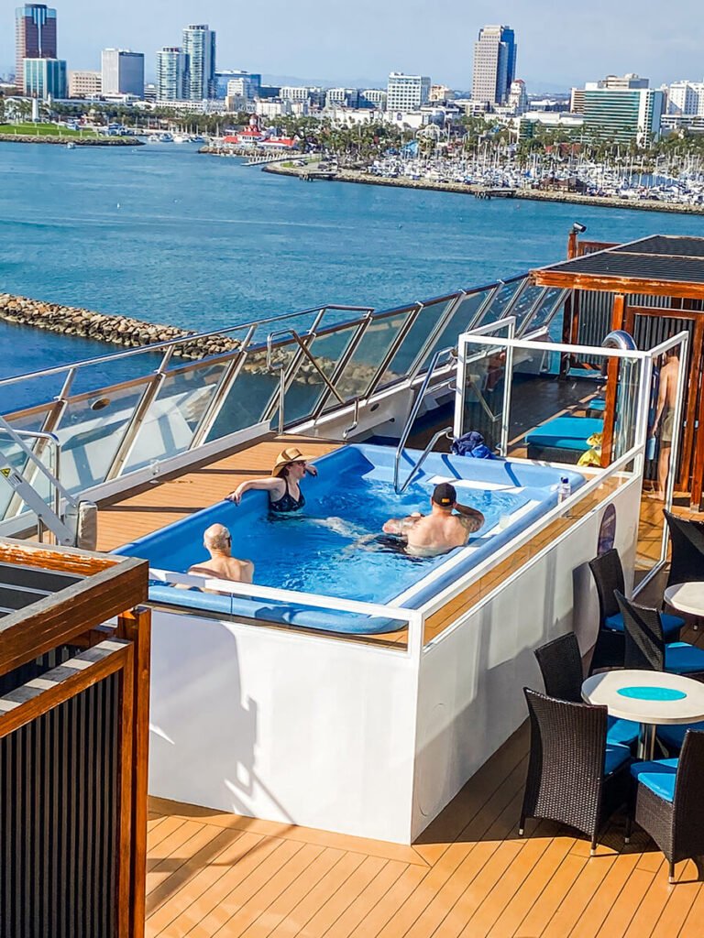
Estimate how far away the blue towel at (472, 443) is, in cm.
1012.5
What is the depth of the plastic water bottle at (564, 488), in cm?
797.7
